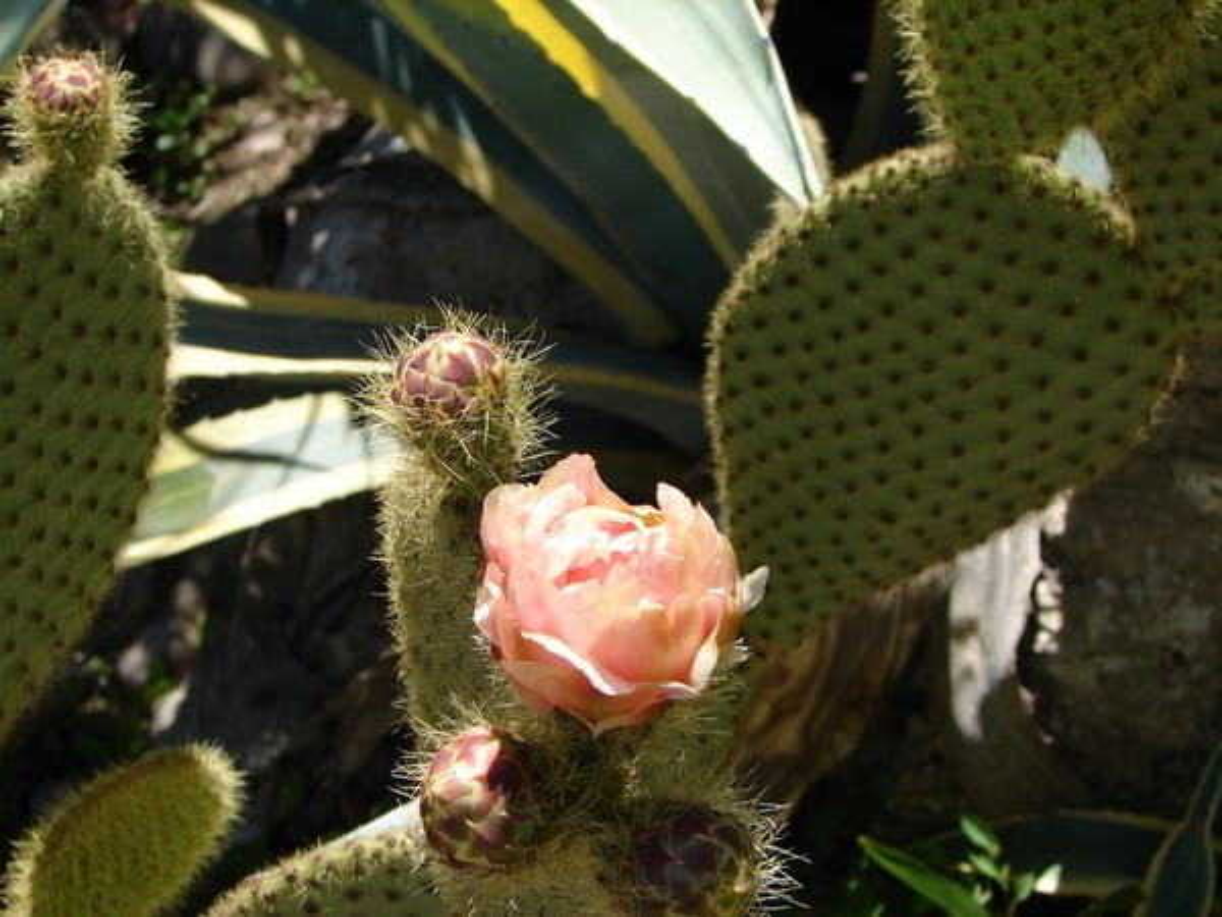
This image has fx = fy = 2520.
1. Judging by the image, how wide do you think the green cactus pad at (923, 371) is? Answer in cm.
~9.3 cm
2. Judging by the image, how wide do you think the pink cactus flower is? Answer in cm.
~5.0 cm
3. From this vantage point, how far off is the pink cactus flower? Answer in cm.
~43.9 cm
